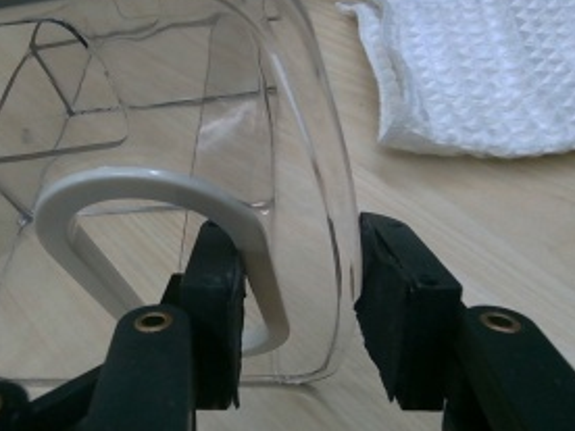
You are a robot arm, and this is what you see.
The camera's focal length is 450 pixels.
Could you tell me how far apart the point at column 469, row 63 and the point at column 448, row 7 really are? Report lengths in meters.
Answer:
0.057
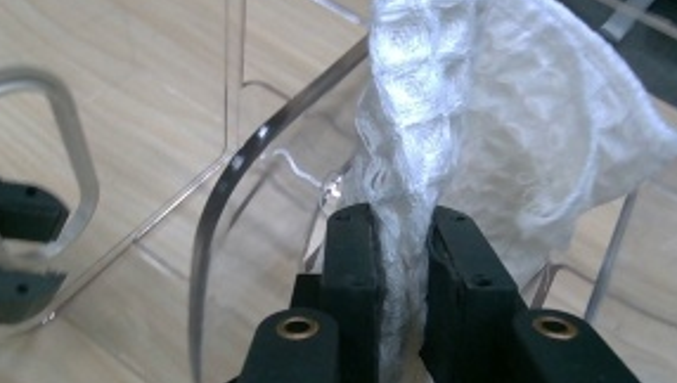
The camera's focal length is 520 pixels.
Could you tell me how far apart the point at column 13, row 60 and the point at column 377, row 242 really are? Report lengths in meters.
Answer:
0.273
